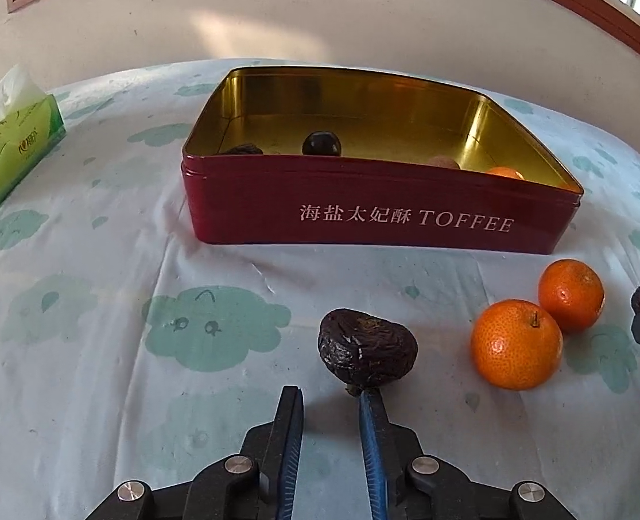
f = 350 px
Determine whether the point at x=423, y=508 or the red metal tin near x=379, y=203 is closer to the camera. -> It's the point at x=423, y=508.
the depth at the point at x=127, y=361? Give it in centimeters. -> 13.1 centimeters.
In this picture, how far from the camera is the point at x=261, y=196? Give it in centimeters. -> Depth: 16.5 centimeters.
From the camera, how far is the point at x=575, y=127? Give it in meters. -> 0.467 meters or so.
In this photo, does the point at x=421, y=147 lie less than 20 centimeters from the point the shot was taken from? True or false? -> False
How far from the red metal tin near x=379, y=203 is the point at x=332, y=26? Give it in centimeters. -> The distance is about 52.1 centimeters.
